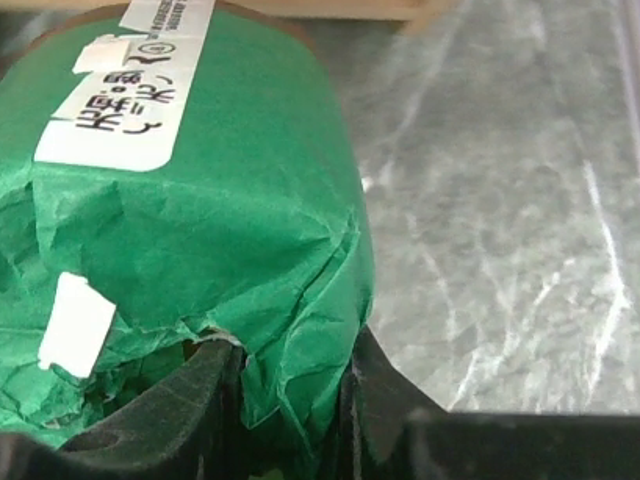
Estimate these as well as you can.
Find the distance between the spot at 363,396 and the spot at 604,183. [m]
Roughly 0.374 metres in a straight line.
Is it the spot at 222,180 or the spot at 562,368 that's farther from the camera?
The spot at 562,368 is the more distant one.
whats closer to the camera the spot at 604,183 or the spot at 79,376
The spot at 79,376 is closer to the camera.
What's the length of the vector from the spot at 407,177 to the spot at 222,180? [m]
I get 0.287 metres.
Is the spot at 407,177 nearer to the point the photo was taken from than the spot at 82,419?
No.
How far away does the spot at 363,396 sit from the point where this was shot? [m]
Depth: 0.093 metres.
